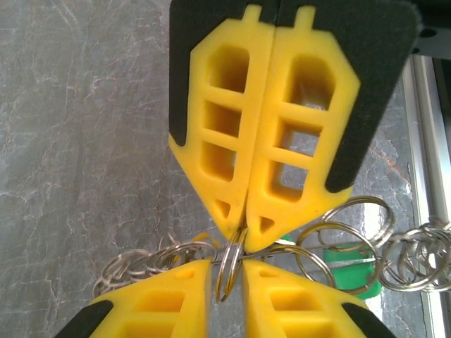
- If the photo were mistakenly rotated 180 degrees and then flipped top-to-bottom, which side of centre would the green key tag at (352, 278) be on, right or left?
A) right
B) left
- B
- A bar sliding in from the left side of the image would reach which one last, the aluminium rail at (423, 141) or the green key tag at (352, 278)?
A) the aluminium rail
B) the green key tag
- A
